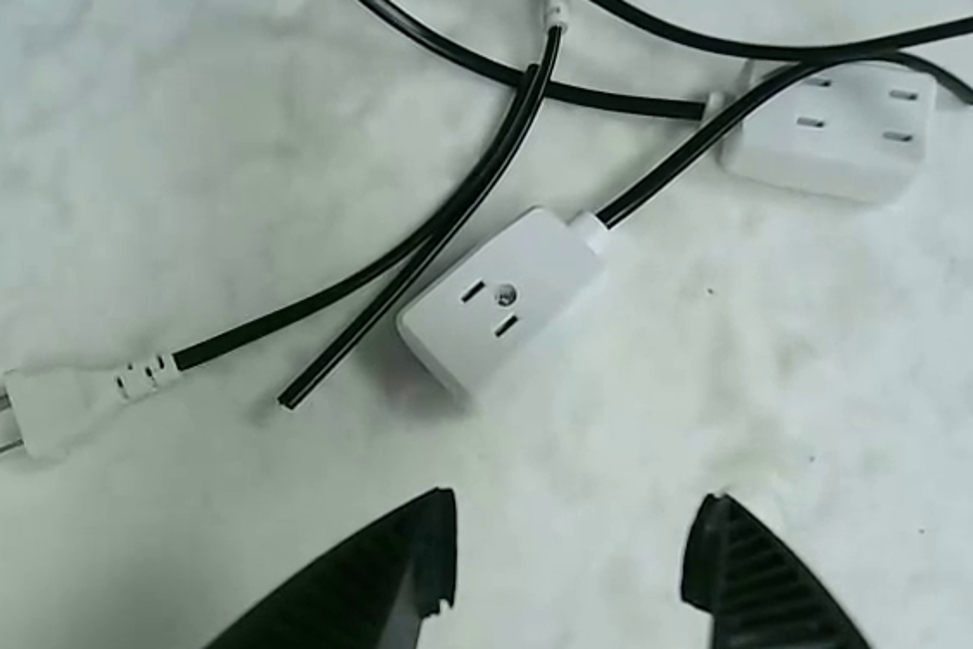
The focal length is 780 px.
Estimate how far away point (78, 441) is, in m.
0.199
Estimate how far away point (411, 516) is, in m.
0.125
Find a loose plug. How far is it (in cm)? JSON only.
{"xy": [45, 413], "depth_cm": 19.3}
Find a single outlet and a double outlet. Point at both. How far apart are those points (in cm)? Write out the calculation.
Single outlet: at (502, 297), depth ≈ 18.7 cm
Double outlet: at (839, 125), depth ≈ 19.7 cm
Offset across the image ≈ 9.6 cm
Depth offset = 19.7 - 18.7 = 1.0 cm
Straight-line distance = sqrt(offset across the image^2 + depth offset^2) = sqrt(9.6^2 + 1.0^2) = 9.7 cm
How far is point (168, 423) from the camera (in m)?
0.200
